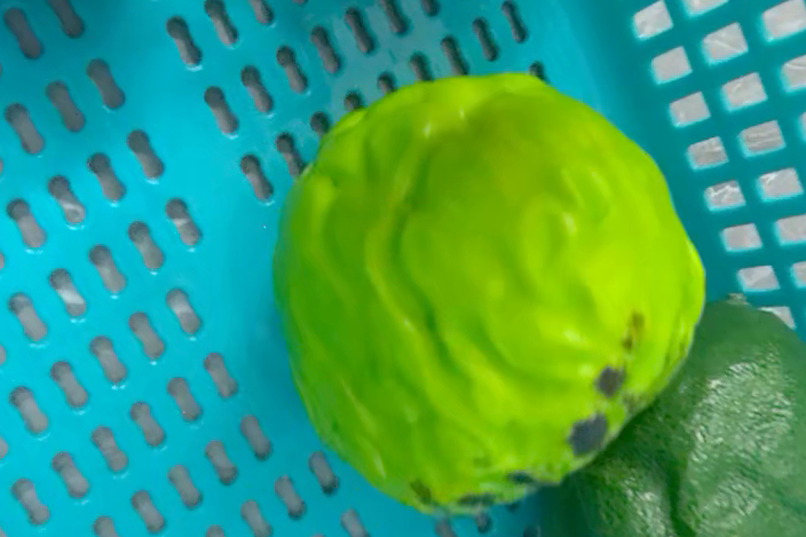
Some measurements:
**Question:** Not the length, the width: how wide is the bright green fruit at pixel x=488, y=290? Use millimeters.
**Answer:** About 70 millimetres

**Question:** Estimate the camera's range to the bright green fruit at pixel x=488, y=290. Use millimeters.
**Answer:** About 120 millimetres

